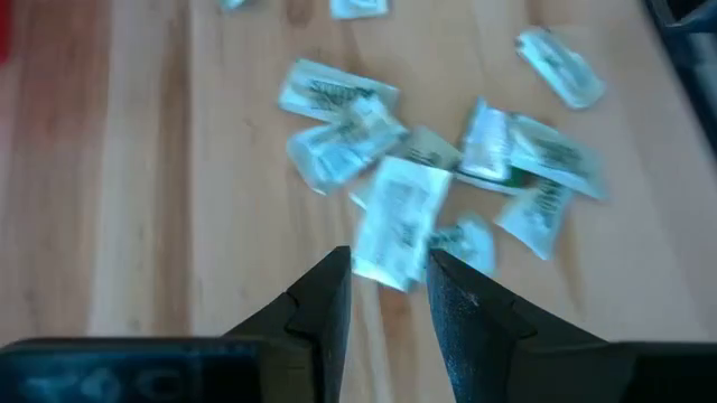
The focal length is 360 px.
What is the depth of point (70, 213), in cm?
17.3
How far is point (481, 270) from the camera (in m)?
0.19
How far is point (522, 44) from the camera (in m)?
0.23
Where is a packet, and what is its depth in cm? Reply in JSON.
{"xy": [411, 184], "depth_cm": 18.2}
